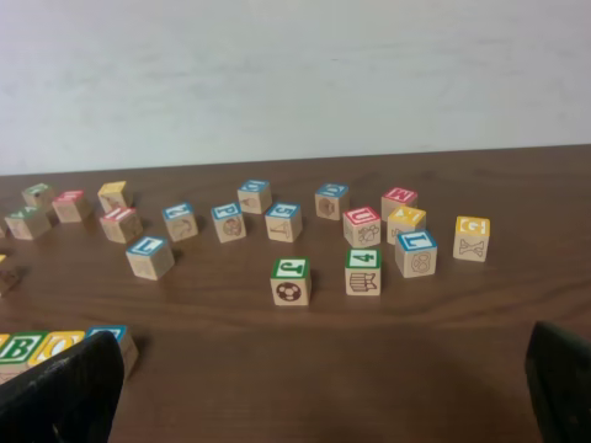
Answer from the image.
Q: Estimate how far from the lens the cube at (291, 278) is.
A: Roughly 336 mm from the viewpoint.
Q: Do you know how wide the cube at (291, 278) is?
A: Just about 33 mm.
